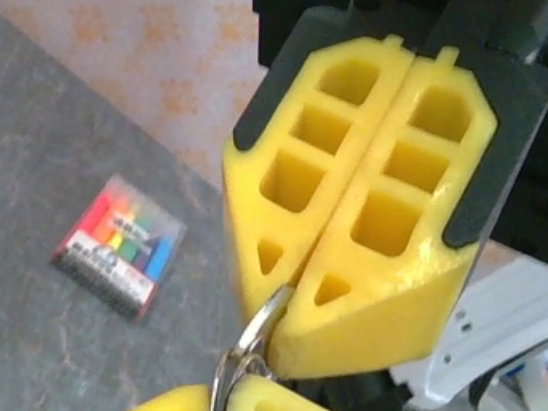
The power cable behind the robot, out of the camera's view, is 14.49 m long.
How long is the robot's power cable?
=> 14.49 m long
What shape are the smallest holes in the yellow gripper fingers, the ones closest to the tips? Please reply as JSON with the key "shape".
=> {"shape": "triangular"}
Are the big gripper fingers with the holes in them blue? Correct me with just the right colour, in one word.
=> Yellow
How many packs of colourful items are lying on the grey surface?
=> There is one pack on the grey surface.
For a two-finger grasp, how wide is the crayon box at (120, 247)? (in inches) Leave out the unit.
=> 3.7
